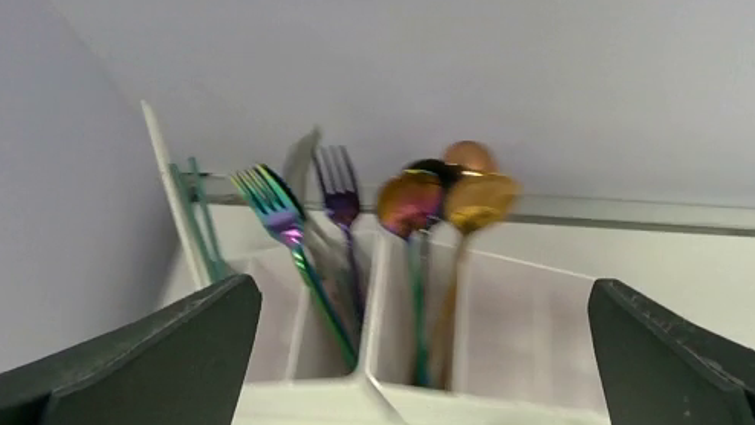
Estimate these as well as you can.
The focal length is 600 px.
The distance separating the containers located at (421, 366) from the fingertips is 25.3 cm.
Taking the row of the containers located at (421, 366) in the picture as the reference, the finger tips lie above it.
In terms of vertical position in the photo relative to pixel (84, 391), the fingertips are further up.
